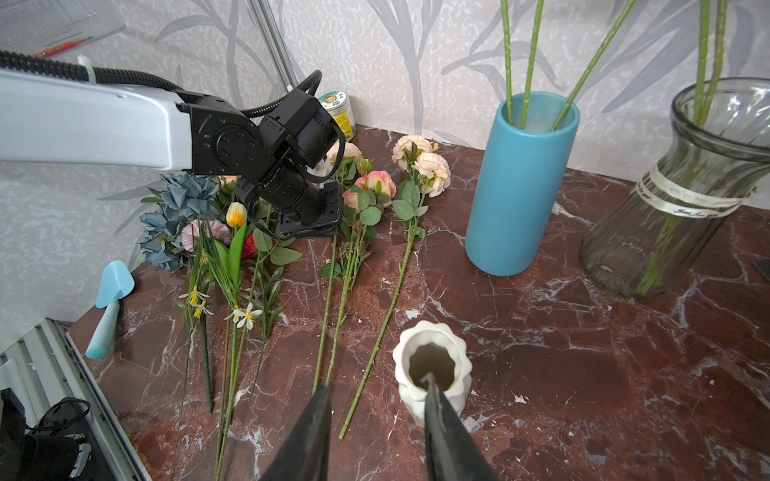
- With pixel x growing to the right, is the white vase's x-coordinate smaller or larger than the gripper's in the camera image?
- Larger
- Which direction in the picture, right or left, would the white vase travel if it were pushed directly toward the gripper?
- Left
